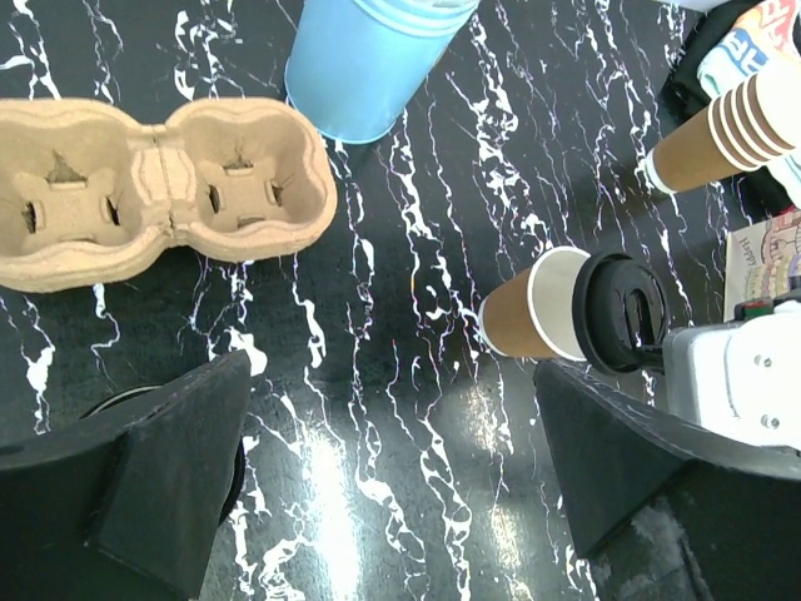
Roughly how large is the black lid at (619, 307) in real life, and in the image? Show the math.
Physical size ~ 8.1 cm
Endpoints: (612, 252), (629, 371)
Apparent size = sqrt((629 - 612)**2 + (371 - 252)**2) = 120 px
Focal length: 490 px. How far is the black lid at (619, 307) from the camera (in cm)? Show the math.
Depth = focal length * physical size / apparent size = 490 * 8.1 / 120 = 33.1 cm
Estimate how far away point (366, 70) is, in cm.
34.1
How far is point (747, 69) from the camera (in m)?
0.649
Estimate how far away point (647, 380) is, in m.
0.509
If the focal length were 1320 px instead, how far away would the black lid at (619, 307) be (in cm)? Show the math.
Depth = focal length * physical size / apparent size = 1320 * 8.1 / 120 = 89.1 cm
